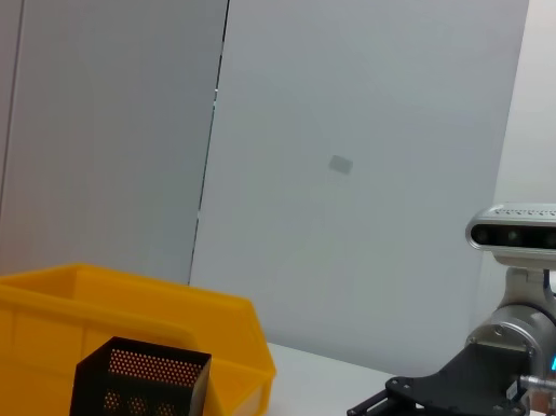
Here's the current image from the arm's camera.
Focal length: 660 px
> So how far away from us is point [109, 27] in this picture? Answer in m. Digits only.
0.705
> Out of point [7, 320] and point [278, 209], which one is the farther away?
point [278, 209]
> What depth does the camera see point [190, 276] at? Answer in m. Digits only.
0.981
